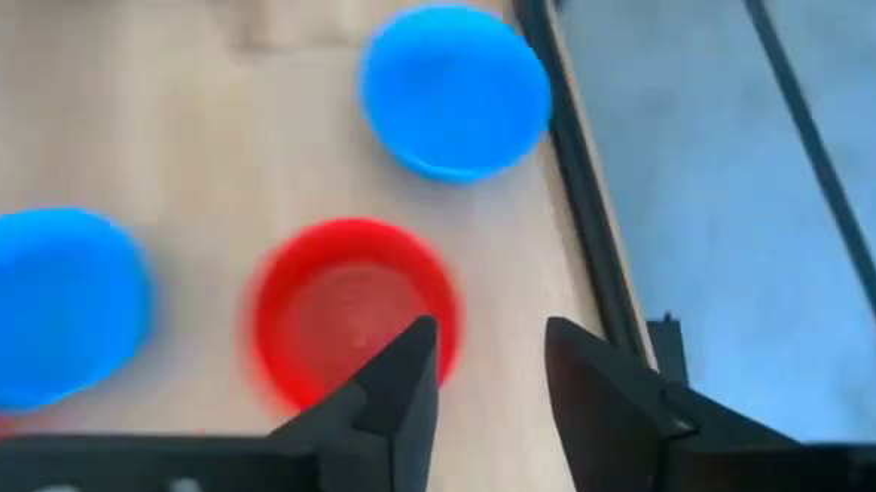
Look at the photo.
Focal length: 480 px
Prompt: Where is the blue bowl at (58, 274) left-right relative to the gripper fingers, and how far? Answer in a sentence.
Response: Seen from the wrist camera, the blue bowl at (58, 274) is offset from the fingertips by 0.284 m left.

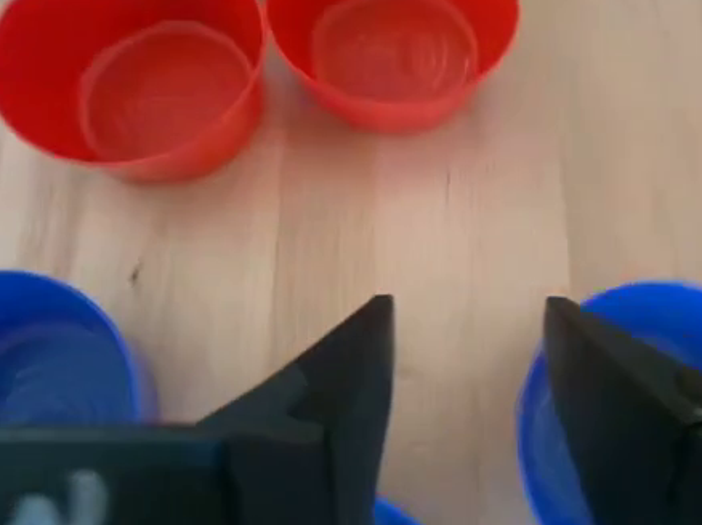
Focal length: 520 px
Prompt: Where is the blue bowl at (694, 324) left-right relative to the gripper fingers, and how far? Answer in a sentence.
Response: Seen from the wrist camera, the blue bowl at (694, 324) is offset from the fingertips by 0.104 m right.

